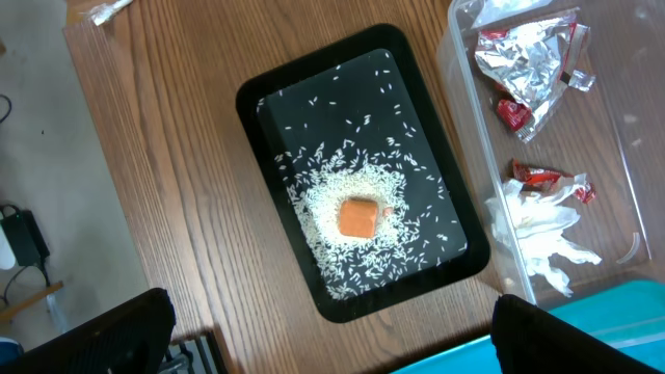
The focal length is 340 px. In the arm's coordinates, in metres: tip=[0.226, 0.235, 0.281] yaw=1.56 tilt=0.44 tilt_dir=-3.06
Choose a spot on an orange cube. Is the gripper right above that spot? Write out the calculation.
Orange cube: pixel (358, 212)
Where the gripper would land: (343, 216)
Error right in the image ≈ 0.016 m
Error up in the image ≈ 0.004 m
Image right, in the arm's axes = (cos(yaw), sin(yaw)) = (cos(1.56), sin(1.56)) = (0.011, 1.000)
Image up, in the arm's axes = (-sin(yaw), cos(yaw)) = (-1.000, 0.011)
Move = error right * image right + error up * image up = 0.016 * (0.011, 1.000) + 0.004 * (-1.000, 0.011) = (-0.004, 0.016) m
Goal = tip + move = (0.226, 0.235) + (-0.004, 0.016) = (0.222, 0.251) m
Distance to move = sqrt((-0.004)^2 + 0.016^2) = 0.016 m
Lined up (within 0.02 m)? 0.016 < 0.02, so yes
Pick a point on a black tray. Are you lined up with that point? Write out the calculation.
Black tray: pixel (381, 36)
Where the gripper would land: (343, 216)
Error right in the image ≈ 0.040 m
Error up in the image ≈ 0.194 m
Image right, in the arm's axes = (cos(yaw), sin(yaw)) = (cos(1.56), sin(1.56)) = (0.011, 1.000)
Image up, in the arm's axes = (-sin(yaw), cos(yaw)) = (-1.000, 0.011)
Move = error right * image right + error up * image up = 0.040 * (0.011, 1.000) + 0.194 * (-1.000, 0.011) = (-0.194, 0.042) m
Goal = tip + move = (0.226, 0.235) + (-0.194, 0.042) = (0.032, 0.277) m
Distance to move = sqrt((-0.194)^2 + 0.042^2) = 0.198 m
Lined up (within 0.02 m)? 0.198 >= 0.02, so no
